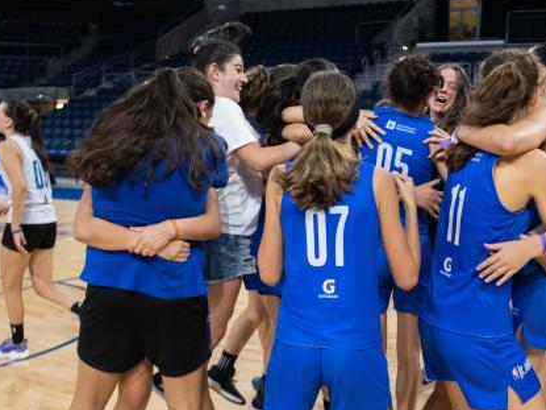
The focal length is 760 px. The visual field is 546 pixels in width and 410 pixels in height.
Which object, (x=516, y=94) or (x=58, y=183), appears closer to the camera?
(x=516, y=94)

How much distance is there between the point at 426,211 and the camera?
2954 mm

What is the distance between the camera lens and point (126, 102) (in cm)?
265

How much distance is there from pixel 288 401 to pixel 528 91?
1178 millimetres

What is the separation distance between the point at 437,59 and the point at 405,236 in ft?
52.5

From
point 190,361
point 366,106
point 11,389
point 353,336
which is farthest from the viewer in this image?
point 366,106

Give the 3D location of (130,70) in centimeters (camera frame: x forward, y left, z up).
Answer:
(2297, 401, 382)

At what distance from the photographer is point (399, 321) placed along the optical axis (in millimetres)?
3458

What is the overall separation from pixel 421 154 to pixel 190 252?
39.4 inches

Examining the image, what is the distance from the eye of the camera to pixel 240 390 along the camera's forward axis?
14.6 feet

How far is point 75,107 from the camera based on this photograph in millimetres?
21417

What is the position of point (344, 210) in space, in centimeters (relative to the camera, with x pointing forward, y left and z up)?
(217, -20, -1)

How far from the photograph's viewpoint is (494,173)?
7.26ft

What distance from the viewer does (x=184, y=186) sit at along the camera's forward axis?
261 cm

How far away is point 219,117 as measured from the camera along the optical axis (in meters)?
3.25

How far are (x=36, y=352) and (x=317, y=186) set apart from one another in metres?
3.71

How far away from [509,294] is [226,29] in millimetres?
2244

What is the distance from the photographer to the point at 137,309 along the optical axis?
259 centimetres

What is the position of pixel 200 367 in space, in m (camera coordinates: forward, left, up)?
(2.69, 0.25, -0.57)

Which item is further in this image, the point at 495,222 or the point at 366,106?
the point at 366,106

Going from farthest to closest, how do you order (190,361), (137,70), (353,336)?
(137,70) > (190,361) > (353,336)

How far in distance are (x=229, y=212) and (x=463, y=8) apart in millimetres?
19712

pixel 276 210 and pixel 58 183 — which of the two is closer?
pixel 276 210
